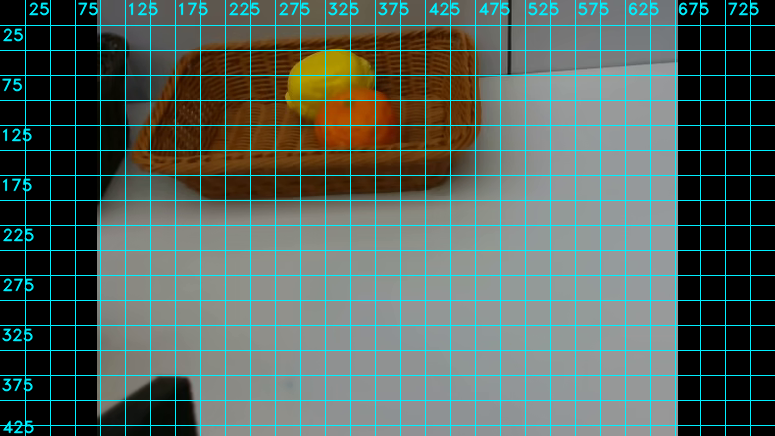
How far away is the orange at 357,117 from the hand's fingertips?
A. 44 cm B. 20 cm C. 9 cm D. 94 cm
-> A
